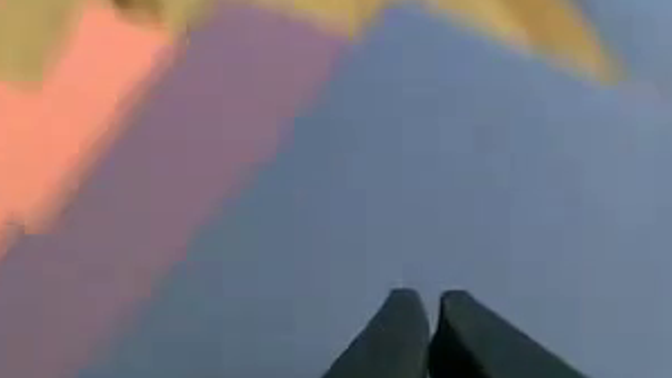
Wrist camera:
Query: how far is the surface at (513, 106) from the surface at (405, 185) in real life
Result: About 3.4 cm
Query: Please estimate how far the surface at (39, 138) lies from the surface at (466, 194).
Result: About 8.9 cm
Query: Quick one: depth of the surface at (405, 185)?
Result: About 15.0 cm
